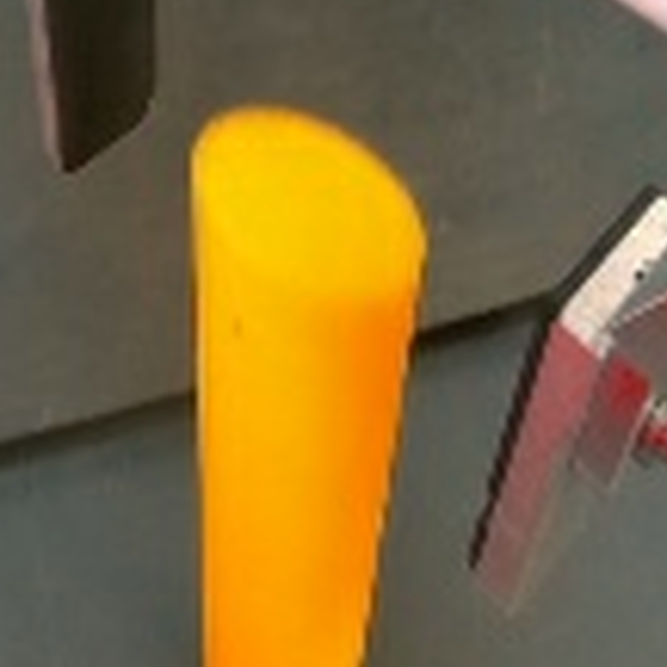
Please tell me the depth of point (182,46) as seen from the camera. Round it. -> 23 centimetres
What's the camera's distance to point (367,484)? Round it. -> 14 centimetres
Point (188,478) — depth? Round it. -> 23 centimetres
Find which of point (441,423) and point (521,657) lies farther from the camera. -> point (441,423)
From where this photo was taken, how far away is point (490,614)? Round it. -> 22 centimetres
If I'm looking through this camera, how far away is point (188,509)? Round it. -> 23 centimetres
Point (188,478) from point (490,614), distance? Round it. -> 7 centimetres
